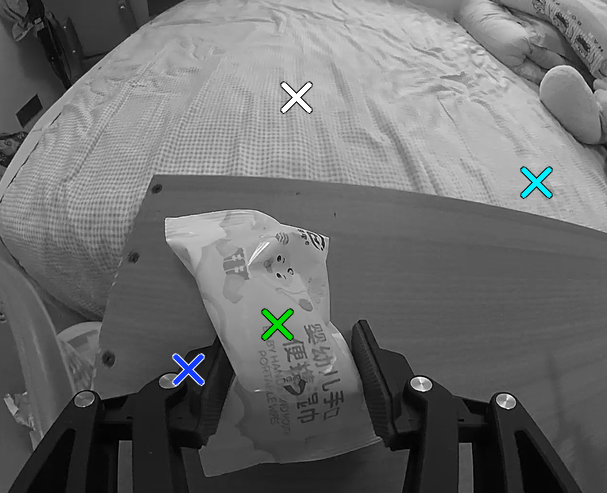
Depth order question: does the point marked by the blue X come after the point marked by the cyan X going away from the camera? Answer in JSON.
{"estimate": false}

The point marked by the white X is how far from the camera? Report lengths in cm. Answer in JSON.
{"estimate_cm": 38.7}

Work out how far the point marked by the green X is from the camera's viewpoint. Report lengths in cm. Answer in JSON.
{"estimate_cm": 9.6}

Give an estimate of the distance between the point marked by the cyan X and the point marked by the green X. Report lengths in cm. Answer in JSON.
{"estimate_cm": 48.5}

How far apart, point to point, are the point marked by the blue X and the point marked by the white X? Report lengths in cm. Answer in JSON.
{"estimate_cm": 39.7}

